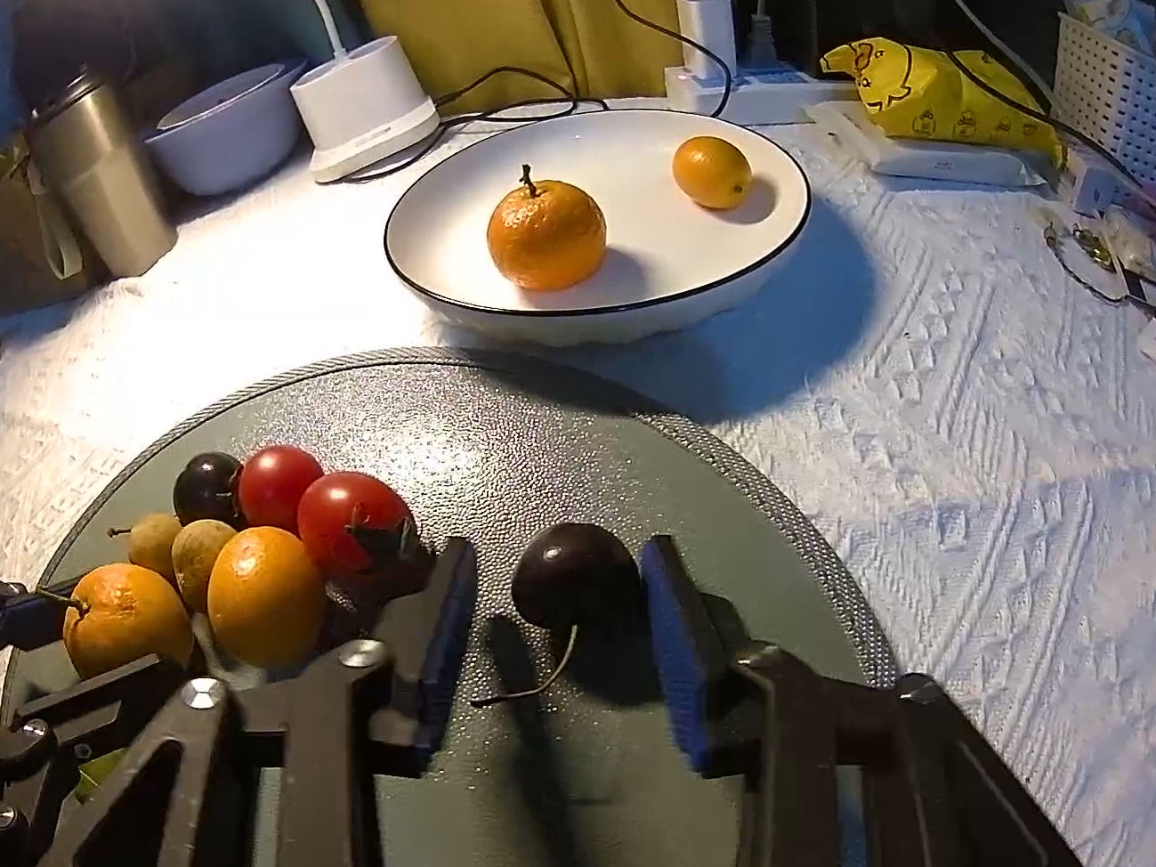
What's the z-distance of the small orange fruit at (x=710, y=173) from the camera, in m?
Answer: About 0.209m
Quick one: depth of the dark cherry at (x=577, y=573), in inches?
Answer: About 4.3in
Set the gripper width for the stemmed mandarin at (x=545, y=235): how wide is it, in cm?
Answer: About 4.3cm
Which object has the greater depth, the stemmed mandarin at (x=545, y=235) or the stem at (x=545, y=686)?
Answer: The stemmed mandarin
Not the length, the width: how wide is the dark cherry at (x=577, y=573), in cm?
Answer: About 2.8cm
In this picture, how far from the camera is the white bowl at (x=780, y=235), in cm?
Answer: About 17.9cm
